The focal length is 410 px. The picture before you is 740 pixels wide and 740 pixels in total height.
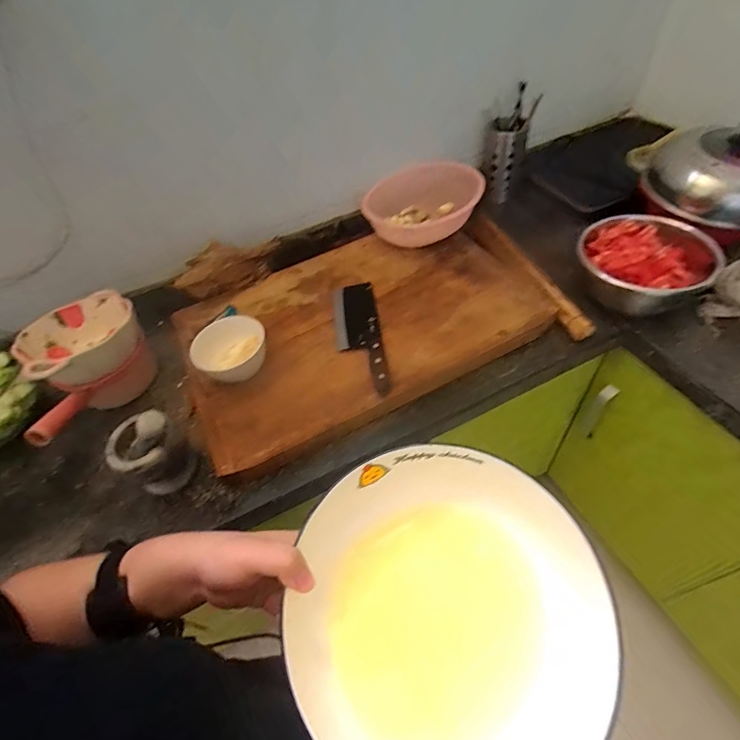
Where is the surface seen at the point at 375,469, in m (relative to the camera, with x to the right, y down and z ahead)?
(0.004, 0.080, 0.329)

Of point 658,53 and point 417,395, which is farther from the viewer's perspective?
point 658,53

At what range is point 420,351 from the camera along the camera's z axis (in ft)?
2.38

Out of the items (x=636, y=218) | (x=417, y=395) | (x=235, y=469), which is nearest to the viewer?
(x=235, y=469)

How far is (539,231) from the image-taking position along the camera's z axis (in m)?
0.97

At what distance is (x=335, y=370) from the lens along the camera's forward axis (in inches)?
28.41

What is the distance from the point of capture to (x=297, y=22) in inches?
23.34

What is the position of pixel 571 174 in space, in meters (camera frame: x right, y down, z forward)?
(0.548, -0.532, 1.114)

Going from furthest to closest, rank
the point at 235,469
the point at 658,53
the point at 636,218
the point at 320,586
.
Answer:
the point at 658,53
the point at 636,218
the point at 235,469
the point at 320,586

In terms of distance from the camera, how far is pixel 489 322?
749 mm

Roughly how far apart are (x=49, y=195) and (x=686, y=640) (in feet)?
5.48

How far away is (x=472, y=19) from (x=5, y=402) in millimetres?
1127

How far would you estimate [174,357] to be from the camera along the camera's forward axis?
77.0 centimetres

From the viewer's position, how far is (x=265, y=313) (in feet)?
2.76

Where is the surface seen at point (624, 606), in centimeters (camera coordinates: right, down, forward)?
(71.4, 66.4, 114.7)

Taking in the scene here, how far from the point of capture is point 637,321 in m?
0.77

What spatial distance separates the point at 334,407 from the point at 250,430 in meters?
0.14

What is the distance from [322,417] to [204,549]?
1.229 feet

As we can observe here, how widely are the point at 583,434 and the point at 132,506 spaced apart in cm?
99.3

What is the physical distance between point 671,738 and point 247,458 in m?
1.30

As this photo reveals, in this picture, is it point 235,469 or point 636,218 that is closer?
point 235,469

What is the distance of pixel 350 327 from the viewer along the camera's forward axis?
77.1 centimetres

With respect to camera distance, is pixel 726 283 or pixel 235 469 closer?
pixel 235 469
